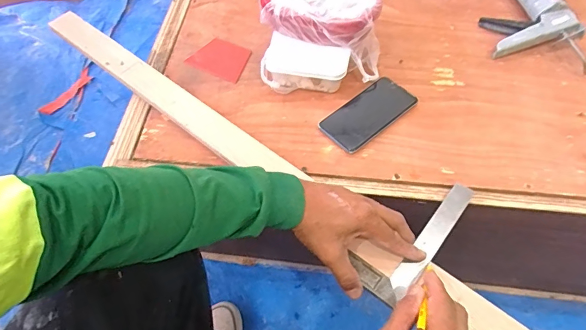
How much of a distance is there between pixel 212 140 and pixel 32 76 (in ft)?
2.849

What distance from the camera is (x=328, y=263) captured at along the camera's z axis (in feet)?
1.562

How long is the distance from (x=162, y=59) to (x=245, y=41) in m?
0.157

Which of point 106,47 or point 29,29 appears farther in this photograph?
point 29,29

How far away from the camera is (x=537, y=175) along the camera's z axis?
1.965ft

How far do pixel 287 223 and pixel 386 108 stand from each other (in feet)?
0.940

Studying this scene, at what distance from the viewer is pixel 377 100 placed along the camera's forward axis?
2.163ft

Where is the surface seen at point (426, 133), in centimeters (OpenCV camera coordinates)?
(20.1, -4.9, 63.3)

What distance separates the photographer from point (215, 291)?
83.0 centimetres

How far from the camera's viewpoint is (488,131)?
63.6cm

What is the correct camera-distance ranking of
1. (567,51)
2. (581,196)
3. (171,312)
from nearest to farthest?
(171,312) → (581,196) → (567,51)

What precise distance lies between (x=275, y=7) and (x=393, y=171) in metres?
0.308

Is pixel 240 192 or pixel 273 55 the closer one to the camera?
pixel 240 192

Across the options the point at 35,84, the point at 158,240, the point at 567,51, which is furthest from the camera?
the point at 35,84

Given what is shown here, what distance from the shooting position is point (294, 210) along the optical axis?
1.479 feet

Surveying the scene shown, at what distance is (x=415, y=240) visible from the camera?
526 millimetres

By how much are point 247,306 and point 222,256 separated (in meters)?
0.116

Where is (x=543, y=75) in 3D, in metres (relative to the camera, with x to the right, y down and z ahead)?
(0.406, -0.148, 0.688)

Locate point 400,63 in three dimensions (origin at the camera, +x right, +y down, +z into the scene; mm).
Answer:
(182, -175, 702)

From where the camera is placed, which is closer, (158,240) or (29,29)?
(158,240)

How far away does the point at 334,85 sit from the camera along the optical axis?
0.672 metres

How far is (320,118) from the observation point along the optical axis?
0.640 meters

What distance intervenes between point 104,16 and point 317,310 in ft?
3.673
